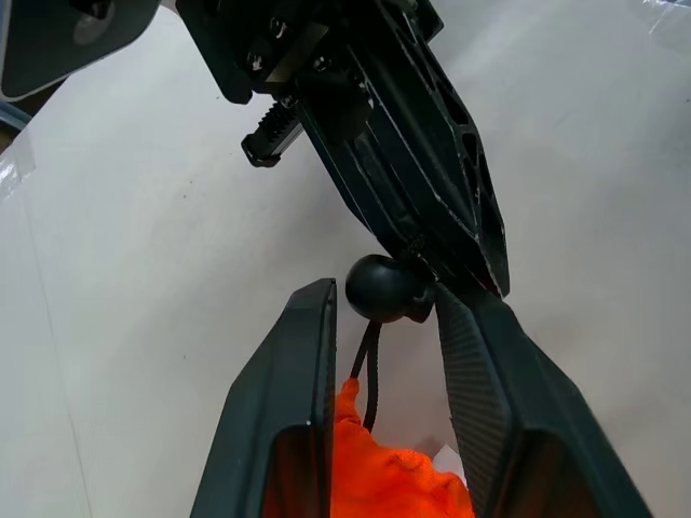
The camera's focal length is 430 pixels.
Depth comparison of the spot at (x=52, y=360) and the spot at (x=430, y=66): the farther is the spot at (x=52, y=360).
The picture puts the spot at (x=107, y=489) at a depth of 22.6 cm.
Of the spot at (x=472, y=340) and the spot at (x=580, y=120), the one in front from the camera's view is the spot at (x=472, y=340).
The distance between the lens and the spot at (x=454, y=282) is 10.1 cm.
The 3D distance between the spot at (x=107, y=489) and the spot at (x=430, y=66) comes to 25.7 cm.
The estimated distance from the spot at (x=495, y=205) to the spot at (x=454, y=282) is 2.1 cm.
